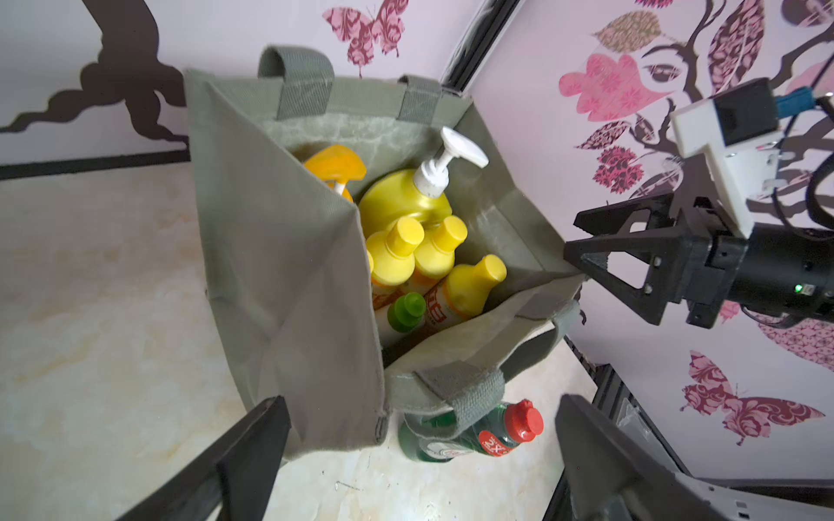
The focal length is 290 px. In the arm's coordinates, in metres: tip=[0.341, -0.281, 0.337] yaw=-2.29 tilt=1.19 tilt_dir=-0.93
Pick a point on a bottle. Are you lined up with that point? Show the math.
Bottle: at (511, 426)
Spot straight below the gripper: (283, 472)
Offset right in the image: about 0.169 m
Offset up in the image: about 0.028 m
Image right, in the arm's axes = (cos(yaw), sin(yaw)) = (cos(-2.29), sin(-2.29)) = (-0.659, -0.752)
Image up, in the arm's axes = (-sin(yaw), cos(yaw)) = (0.752, -0.659)
Move = offset right * image right + offset up * image up = 0.169 * (-0.659, -0.752) + 0.028 * (0.752, -0.659) = (-0.090, -0.146) m
Target = tip + move = (0.341, -0.281) + (-0.090, -0.146) = (0.251, -0.427) m
Distance to move = sqrt((-0.090)^2 + (-0.146)^2) = 0.172 m
Lined up (within 0.02 m)? 0.172 >= 0.02, so no
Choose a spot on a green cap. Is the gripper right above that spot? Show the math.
Green cap: at (406, 311)
Spot straight below the gripper: (283, 472)
Offset right in the image: about 0.057 m
Offset up in the image: about 0.110 m
Image right, in the arm's axes = (cos(yaw), sin(yaw)) = (cos(-2.29), sin(-2.29)) = (-0.659, -0.752)
Image up, in the arm's axes = (-sin(yaw), cos(yaw)) = (0.752, -0.659)
Move = offset right * image right + offset up * image up = 0.057 * (-0.659, -0.752) + 0.110 * (0.752, -0.659) = (0.045, -0.115) m
Target = tip + move = (0.341, -0.281) + (0.045, -0.115) = (0.386, -0.396) m
Distance to move = sqrt(0.045^2 + (-0.115)^2) = 0.123 m
Lined up (within 0.02 m)? 0.123 >= 0.02, so no
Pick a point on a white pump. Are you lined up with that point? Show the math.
White pump: at (458, 147)
Spot straight below the gripper: (283, 472)
Offset right in the image: about 0.060 m
Offset up in the image: about 0.227 m
Image right, in the arm's axes = (cos(yaw), sin(yaw)) = (cos(-2.29), sin(-2.29)) = (-0.659, -0.752)
Image up, in the arm's axes = (-sin(yaw), cos(yaw)) = (0.752, -0.659)
Move = offset right * image right + offset up * image up = 0.060 * (-0.659, -0.752) + 0.227 * (0.752, -0.659) = (0.131, -0.195) m
Target = tip + move = (0.341, -0.281) + (0.131, -0.195) = (0.472, -0.476) m
Distance to move = sqrt(0.131^2 + (-0.195)^2) = 0.235 m
Lined up (within 0.02 m)? 0.235 >= 0.02, so no
